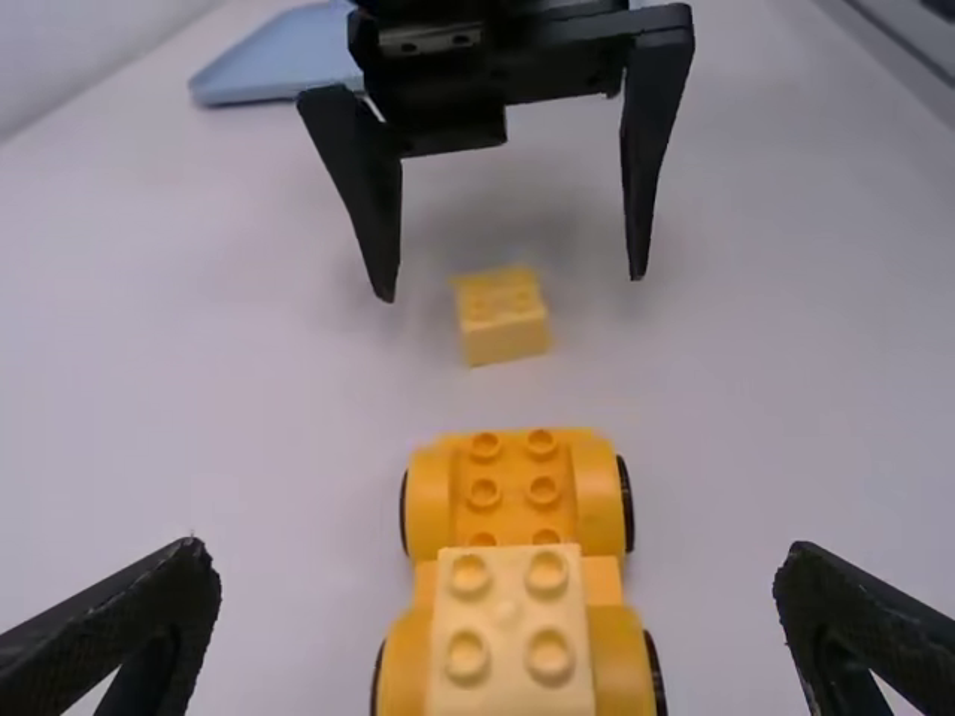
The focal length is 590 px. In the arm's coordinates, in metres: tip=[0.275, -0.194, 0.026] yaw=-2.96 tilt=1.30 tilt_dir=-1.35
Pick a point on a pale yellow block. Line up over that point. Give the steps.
Pale yellow block: at (509, 616)
Spot straight below the gripper: (517, 645)
Gap right in the image ≈ -0.001 m
Gap up in the image ≈ 0.005 m
Image right, in the arm's axes = (cos(yaw), sin(yaw)) = (cos(-2.96), sin(-2.96)) = (-0.984, -0.181)
Image up, in the arm's axes = (-sin(yaw), cos(yaw)) = (0.181, -0.984)
Move = gap right * image right + gap up * image up = -0.001 * (-0.984, -0.181) + 0.005 * (0.181, -0.984) = (0.002, -0.005) m
Goal = tip + move = (0.275, -0.194) + (0.002, -0.005) = (0.277, -0.199) m
Length of the move = sqrt(0.002^2 + (-0.005)^2) = 0.005 m
Lined up before moving (within 0.02 m)? 0.005 < 0.02, so yes
